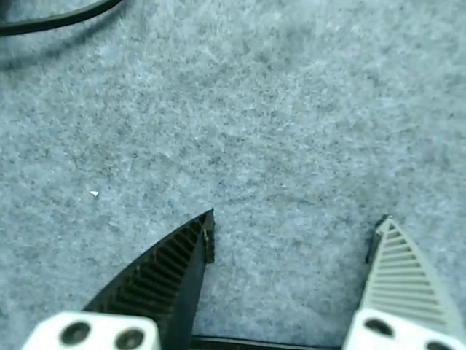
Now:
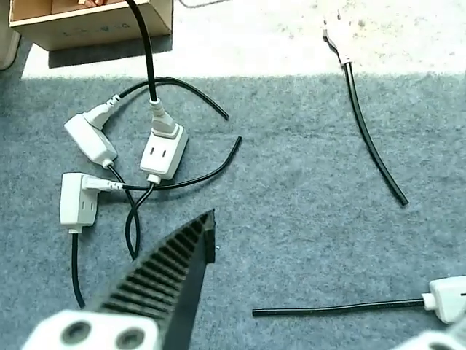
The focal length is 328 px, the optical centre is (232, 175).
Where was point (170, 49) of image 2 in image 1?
out of view
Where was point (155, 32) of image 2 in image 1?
out of view
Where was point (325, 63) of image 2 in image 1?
out of view
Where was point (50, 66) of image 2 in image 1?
out of view
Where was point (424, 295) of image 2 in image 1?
out of view
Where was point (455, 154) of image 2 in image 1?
out of view
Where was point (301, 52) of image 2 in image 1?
out of view
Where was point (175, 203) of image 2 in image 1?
[2, 81]
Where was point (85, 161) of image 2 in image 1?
out of view
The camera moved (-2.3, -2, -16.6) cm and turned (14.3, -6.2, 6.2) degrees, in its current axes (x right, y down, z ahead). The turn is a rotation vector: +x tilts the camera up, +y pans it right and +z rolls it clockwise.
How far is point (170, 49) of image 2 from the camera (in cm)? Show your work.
In image 1: out of view, so can't triangulate
Estimated depth ≈ 33.4 cm
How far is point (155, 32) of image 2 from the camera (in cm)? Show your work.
In image 1: out of view, so can't triangulate
Estimated depth ≈ 33.2 cm
